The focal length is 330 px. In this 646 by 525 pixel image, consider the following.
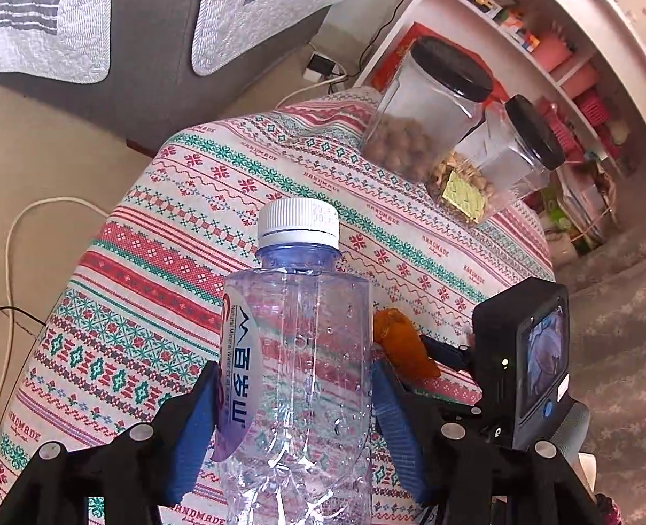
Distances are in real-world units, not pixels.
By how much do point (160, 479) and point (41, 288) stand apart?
502mm

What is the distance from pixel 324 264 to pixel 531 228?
554 millimetres

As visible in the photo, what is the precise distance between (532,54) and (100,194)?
1191mm

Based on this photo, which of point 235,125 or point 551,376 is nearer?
point 551,376

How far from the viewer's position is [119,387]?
17.6 cm

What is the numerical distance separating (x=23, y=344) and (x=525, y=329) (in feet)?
1.898

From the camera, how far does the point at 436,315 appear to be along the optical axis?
32.3 cm

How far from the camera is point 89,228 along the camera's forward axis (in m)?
0.441

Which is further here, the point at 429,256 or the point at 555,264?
the point at 555,264

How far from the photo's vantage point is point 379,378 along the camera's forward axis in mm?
108

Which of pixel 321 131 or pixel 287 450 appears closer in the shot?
pixel 287 450

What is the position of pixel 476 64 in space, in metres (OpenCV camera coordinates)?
(0.171, -0.218, 0.285)

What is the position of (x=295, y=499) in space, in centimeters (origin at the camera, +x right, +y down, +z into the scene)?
(-0.8, 7.8, 8.9)

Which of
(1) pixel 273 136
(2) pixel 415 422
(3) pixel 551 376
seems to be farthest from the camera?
(1) pixel 273 136

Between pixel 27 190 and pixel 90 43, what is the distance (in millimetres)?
293

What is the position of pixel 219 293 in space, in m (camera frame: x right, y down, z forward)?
(-0.077, 0.023, 0.236)

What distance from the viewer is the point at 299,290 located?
0.347ft

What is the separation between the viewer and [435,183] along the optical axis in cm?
38.6

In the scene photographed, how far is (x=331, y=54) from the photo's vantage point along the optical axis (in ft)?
3.071

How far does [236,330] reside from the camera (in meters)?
0.105

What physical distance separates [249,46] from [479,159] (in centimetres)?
42.1

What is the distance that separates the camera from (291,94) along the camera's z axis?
77.5cm

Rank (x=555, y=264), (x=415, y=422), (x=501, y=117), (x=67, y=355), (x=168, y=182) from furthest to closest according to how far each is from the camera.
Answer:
(x=555, y=264), (x=501, y=117), (x=168, y=182), (x=67, y=355), (x=415, y=422)
